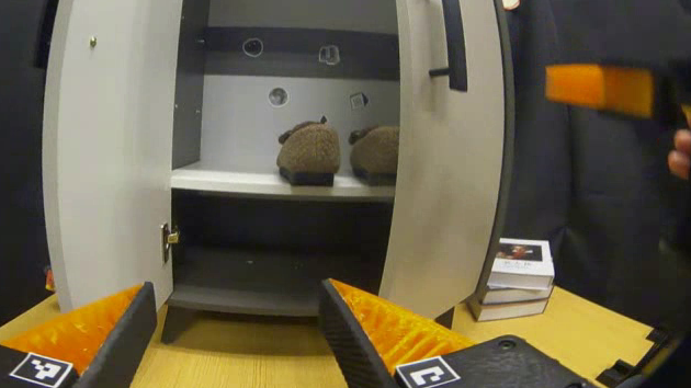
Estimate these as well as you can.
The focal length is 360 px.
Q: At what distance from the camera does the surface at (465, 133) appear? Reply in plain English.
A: Somewhere near 15.1 in.
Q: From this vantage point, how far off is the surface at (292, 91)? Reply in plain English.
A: Estimated at 29.1 in.
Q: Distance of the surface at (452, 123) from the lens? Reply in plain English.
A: Looks like 14.2 in.
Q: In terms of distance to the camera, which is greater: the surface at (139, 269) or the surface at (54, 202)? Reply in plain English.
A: That's the surface at (139, 269).
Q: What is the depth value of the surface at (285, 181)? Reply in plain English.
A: About 19.8 in from the camera.
